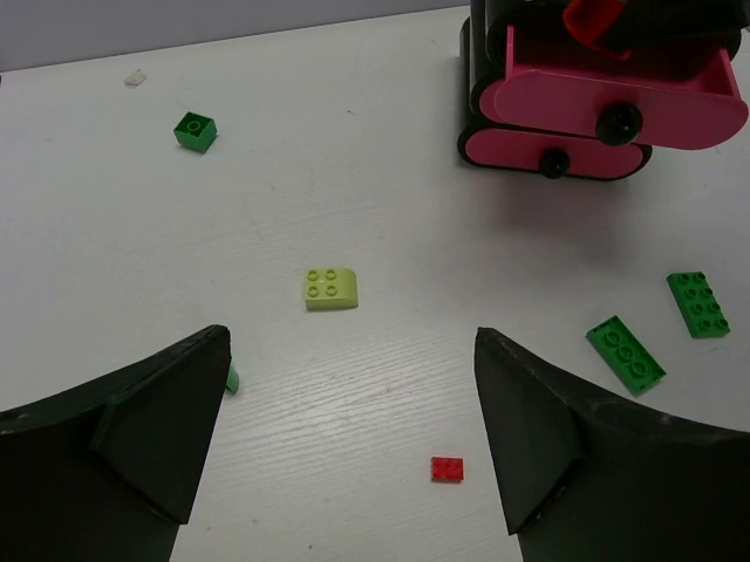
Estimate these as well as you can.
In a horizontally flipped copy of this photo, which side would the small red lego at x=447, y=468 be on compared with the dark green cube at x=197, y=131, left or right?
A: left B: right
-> A
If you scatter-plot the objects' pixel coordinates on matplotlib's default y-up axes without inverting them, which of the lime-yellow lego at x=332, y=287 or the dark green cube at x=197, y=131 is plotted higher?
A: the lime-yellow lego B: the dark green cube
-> A
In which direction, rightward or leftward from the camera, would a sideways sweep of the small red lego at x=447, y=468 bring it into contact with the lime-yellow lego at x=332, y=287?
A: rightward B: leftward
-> B
